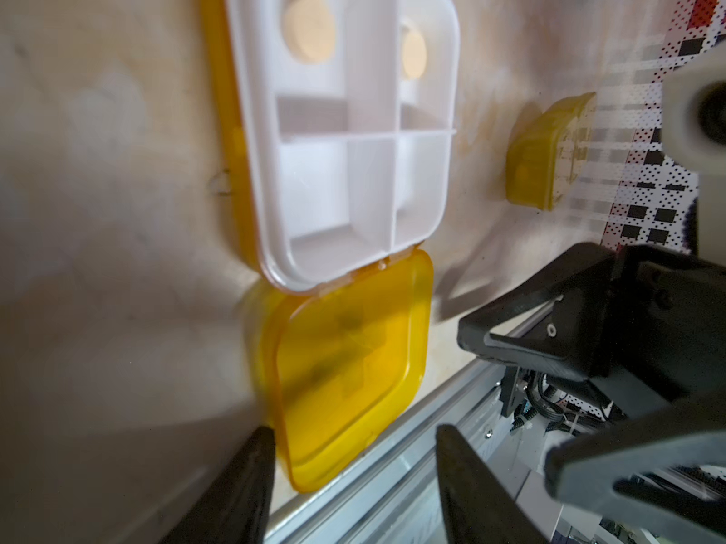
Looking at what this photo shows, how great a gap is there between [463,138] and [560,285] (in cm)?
8.0

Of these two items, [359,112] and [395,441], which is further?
[395,441]

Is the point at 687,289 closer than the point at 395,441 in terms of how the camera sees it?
Yes

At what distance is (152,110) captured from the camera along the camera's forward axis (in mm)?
55

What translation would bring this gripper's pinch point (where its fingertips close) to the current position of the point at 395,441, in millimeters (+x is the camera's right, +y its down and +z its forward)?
(20, 34, 67)

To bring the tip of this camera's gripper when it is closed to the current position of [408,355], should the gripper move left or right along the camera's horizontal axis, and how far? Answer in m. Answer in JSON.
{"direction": "right", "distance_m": 0.023}

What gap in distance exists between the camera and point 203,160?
63 millimetres

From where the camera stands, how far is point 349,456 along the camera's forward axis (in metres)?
0.124

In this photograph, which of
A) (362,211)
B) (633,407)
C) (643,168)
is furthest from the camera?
(643,168)

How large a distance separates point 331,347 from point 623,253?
158 millimetres

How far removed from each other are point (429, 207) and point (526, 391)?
26.4cm

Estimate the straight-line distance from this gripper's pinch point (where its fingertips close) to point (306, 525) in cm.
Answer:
6.0

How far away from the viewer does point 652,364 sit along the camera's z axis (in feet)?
0.479

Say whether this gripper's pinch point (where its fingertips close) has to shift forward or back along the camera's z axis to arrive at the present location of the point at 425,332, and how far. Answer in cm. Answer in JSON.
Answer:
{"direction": "forward", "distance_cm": 4.2}

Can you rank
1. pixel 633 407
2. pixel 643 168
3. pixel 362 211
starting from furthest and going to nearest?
pixel 643 168 → pixel 633 407 → pixel 362 211

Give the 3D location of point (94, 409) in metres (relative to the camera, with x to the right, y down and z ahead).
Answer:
(-0.055, 0.026, 0.061)

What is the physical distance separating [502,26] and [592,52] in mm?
151

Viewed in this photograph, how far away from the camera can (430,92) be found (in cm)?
8.9

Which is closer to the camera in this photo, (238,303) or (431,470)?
(238,303)

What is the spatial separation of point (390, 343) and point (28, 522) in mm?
103

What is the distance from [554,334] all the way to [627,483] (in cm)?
9.1

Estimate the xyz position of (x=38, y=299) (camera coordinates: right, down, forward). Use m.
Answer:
(-0.056, 0.004, 0.051)

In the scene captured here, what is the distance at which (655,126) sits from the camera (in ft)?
1.604

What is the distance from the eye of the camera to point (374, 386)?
12.5 cm

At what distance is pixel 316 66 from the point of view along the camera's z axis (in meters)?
0.070

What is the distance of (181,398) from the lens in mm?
74

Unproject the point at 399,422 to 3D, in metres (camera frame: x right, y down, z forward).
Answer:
(0.019, 0.074, 0.162)
